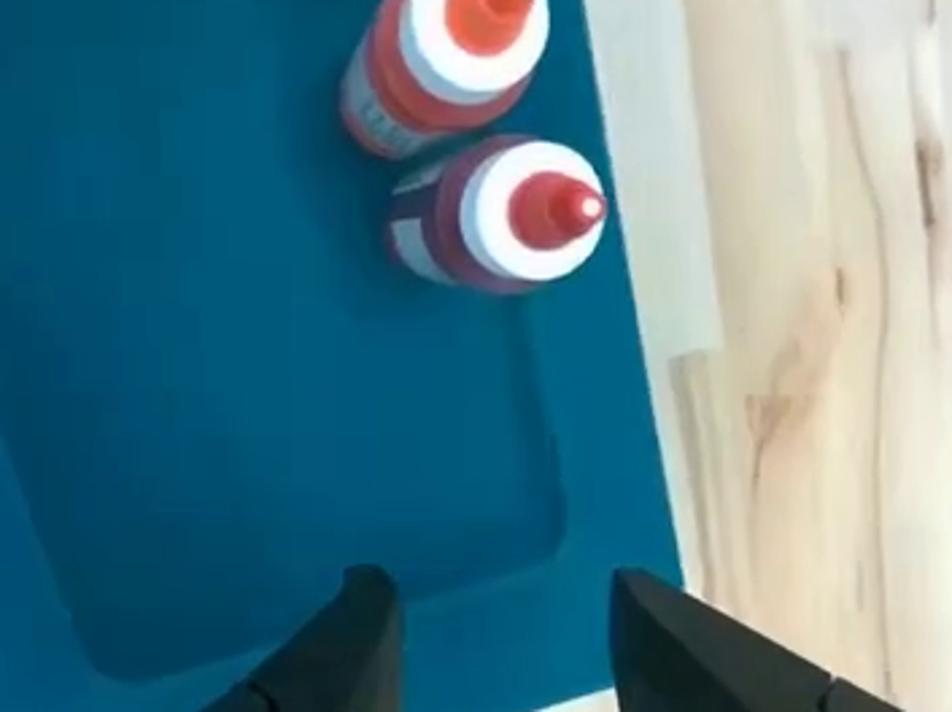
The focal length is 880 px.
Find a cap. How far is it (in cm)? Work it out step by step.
Pixel: (489, 1)
Endpoints: (446, 8), (532, 8)
Apparent span = 532 - 446 = 86 px
Real span ~ 1.6 cm
Distance from the camera = focal length * real span / apparent span = 880 * 1.6 / 86 = 16.4 cm
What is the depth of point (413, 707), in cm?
24.3
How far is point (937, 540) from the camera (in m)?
0.334
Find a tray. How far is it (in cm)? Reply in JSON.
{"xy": [179, 413], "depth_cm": 27.1}
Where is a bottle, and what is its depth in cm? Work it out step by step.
Pixel: (494, 225)
Endpoints: (482, 291), (513, 135)
Apparent span = sqrt((513 - 482)**2 + (291 - 135)**2) = 159 px
Real span ~ 3.4 cm
Distance from the camera = focal length * real span / apparent span = 880 * 3.4 / 159 = 18.8 cm
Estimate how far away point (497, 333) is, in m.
0.284
